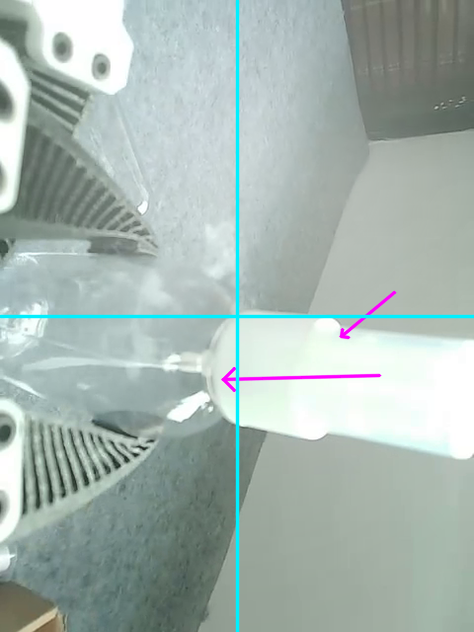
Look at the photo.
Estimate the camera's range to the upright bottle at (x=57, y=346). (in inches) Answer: roughly 4.1 in
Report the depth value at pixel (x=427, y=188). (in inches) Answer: roughly 25.1 in
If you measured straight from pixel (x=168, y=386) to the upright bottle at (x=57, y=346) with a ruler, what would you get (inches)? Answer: roughly 1.2 in
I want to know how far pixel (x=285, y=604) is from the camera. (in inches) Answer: roughly 16.5 in
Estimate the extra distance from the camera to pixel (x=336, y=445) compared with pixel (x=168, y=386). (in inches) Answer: roughly 15.5 in
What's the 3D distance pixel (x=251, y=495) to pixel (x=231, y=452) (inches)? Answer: roughly 3.3 in
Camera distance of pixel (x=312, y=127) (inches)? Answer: roughly 20.3 in
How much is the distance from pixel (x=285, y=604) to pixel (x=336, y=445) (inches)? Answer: roughly 6.3 in
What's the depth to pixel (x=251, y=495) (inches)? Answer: roughly 19.2 in
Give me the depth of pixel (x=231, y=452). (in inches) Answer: roughly 17.1 in
